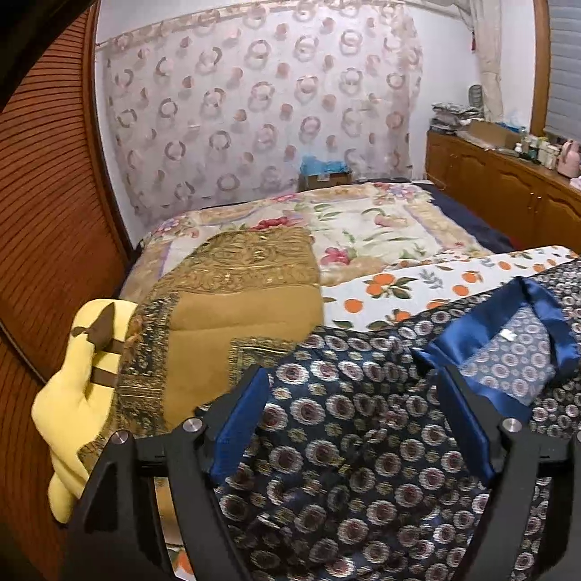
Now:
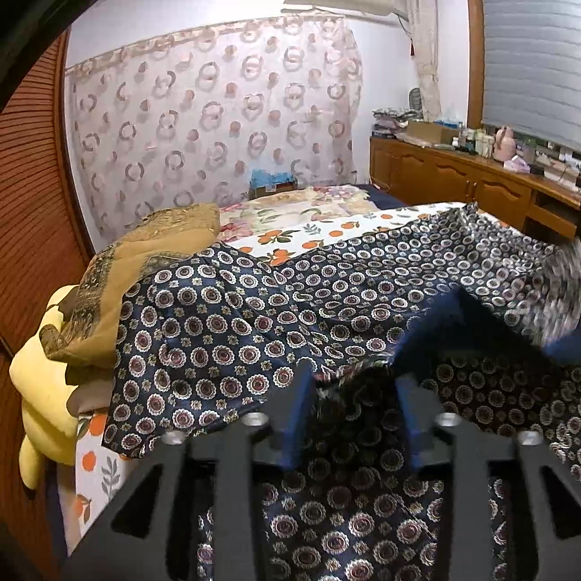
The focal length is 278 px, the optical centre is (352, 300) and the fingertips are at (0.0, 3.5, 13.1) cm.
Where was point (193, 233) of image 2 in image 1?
[291, 292]
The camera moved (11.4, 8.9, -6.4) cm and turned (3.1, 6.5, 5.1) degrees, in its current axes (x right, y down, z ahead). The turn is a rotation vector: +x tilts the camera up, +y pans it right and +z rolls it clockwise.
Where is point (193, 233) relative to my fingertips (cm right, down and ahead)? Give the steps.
Match in image 1: (291, 292)
Lens distortion: too large to triangulate
Depth by eye ~ 27.8 cm
Right of the camera ~ -18.5 cm
Down from the camera ~ -7.8 cm
Offset = (right, down, depth) - fingertips = (-18.5, -7.8, 27.8) - (0.0, 3.5, 13.1) = (-18.5, -11.3, 14.7) cm
Between the fingers? no
